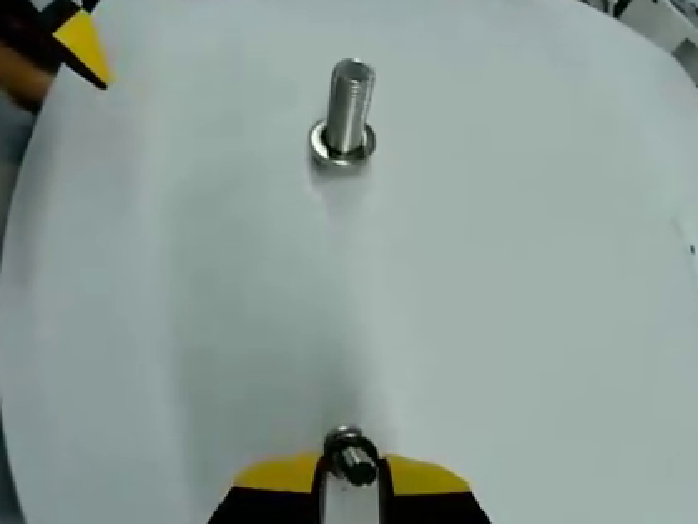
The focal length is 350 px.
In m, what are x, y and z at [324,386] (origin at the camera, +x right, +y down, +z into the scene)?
(-0.011, 0.057, 0.155)

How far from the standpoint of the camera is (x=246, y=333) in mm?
159

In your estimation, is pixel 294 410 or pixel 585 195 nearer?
pixel 294 410

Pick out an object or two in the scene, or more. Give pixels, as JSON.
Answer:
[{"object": "small bolt", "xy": [349, 453]}]

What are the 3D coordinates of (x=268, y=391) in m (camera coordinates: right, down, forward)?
(-0.037, 0.059, 0.151)

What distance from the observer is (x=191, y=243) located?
0.563 ft

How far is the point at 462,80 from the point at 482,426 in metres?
0.242

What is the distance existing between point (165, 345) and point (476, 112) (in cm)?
24.7

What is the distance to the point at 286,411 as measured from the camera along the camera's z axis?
149mm

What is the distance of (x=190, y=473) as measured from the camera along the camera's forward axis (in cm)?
13.2

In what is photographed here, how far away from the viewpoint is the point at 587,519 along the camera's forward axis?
13.8 centimetres

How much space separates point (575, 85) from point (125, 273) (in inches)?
16.35

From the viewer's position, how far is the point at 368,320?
0.168 meters

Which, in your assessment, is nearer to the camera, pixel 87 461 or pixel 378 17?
pixel 87 461

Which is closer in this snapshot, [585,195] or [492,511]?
[492,511]

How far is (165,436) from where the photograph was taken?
5.38 inches

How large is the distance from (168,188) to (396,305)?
0.467 feet

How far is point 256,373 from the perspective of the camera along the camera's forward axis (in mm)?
153
